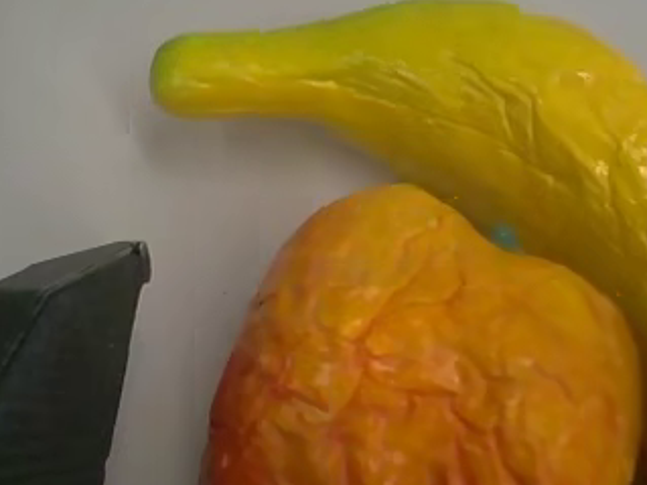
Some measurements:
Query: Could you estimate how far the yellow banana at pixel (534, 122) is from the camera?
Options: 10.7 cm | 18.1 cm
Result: 10.7 cm
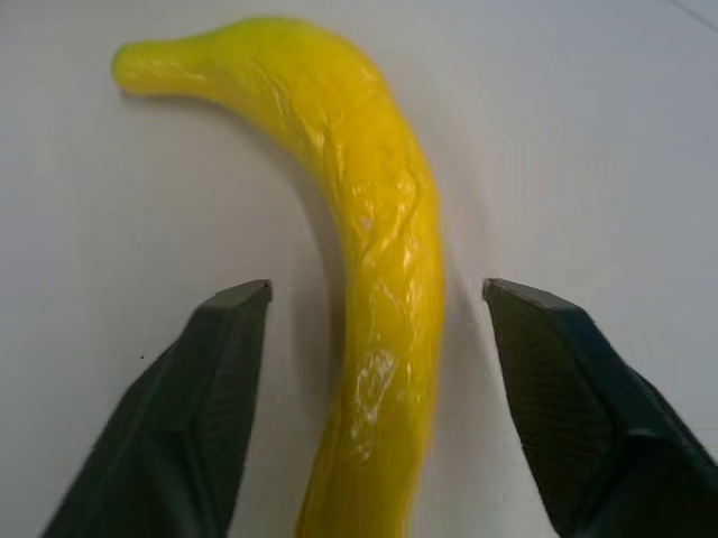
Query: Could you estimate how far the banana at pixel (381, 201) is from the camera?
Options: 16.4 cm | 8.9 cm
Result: 8.9 cm
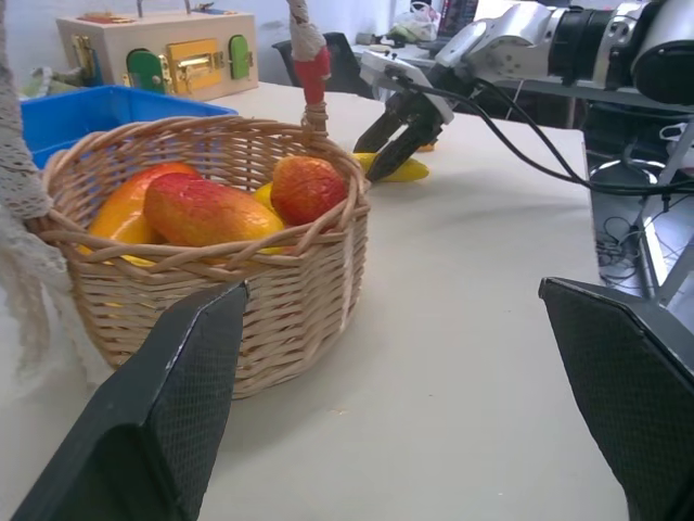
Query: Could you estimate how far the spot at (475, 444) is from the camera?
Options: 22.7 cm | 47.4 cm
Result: 22.7 cm
